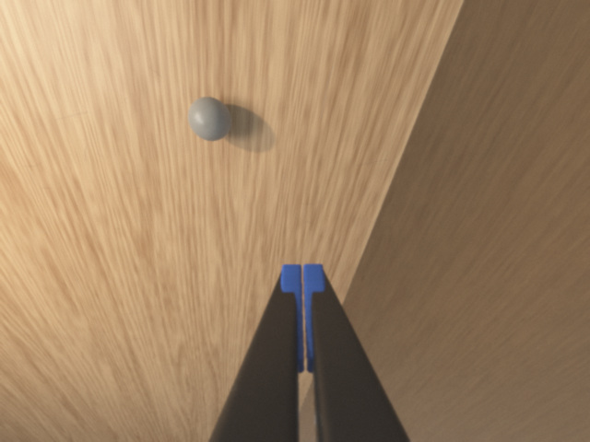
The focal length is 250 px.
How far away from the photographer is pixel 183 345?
521 mm

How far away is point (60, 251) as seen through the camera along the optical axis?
1.247 ft

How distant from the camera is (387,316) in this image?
1682 mm

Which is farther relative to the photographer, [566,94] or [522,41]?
[566,94]

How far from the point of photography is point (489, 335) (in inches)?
71.47

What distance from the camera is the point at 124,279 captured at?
1.356ft

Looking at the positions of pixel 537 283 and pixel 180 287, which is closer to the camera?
pixel 180 287

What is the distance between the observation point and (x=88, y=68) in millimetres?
251

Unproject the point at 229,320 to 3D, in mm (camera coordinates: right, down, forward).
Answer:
(-126, 192, 476)

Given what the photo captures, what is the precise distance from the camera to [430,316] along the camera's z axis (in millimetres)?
1686

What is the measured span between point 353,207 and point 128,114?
0.29 m

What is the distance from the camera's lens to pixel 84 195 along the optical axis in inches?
12.93

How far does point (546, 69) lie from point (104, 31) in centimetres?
133.9

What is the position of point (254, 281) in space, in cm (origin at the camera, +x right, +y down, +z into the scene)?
(-6.8, 10.2, 41.9)

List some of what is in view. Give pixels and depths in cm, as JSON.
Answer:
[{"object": "ball", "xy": [209, 119], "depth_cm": 23.9}]

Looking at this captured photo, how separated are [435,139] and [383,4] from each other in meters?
0.97

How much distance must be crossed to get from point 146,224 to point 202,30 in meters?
0.25

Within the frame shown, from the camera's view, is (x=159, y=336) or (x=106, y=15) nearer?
(x=106, y=15)
